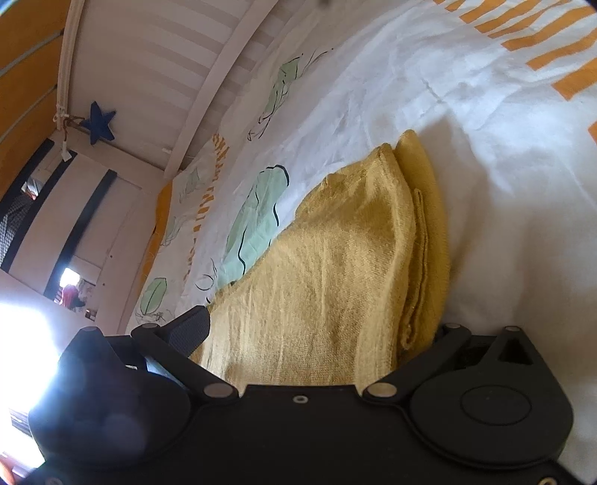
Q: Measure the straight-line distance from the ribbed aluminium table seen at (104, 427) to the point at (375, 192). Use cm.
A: I can't spot any ribbed aluminium table.
